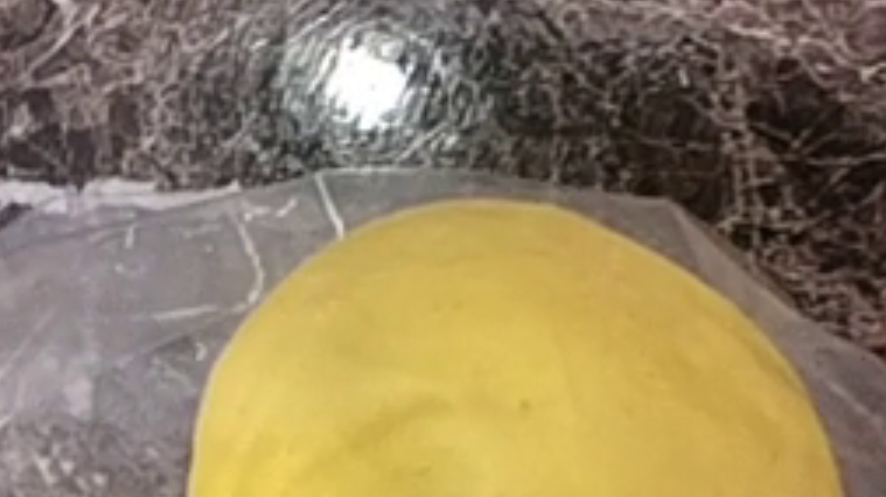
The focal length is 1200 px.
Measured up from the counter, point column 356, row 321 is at 6.7 cm.
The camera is 18.2 cm above the counter.
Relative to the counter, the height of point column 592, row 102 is 0.0 cm.
